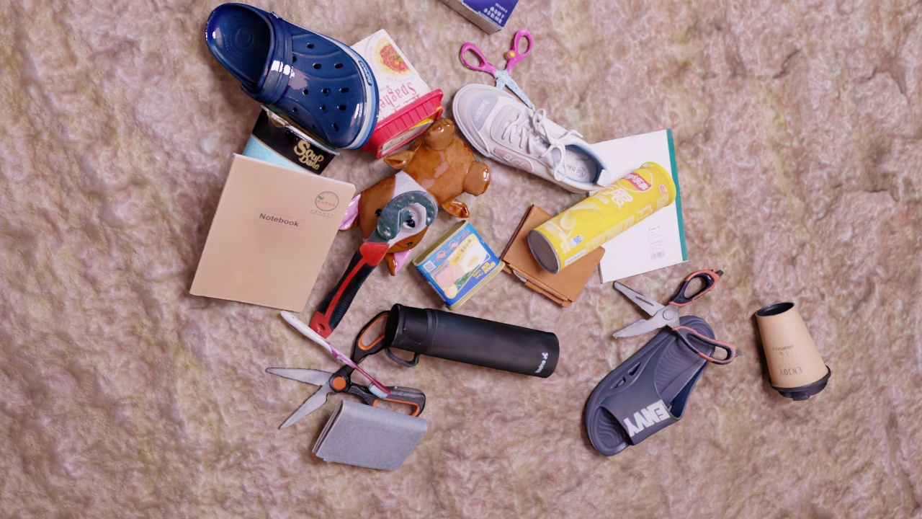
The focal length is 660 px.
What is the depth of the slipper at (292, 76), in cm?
76.4
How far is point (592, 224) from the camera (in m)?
0.892
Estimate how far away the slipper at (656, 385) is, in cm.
101.3
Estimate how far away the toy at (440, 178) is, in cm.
86.4
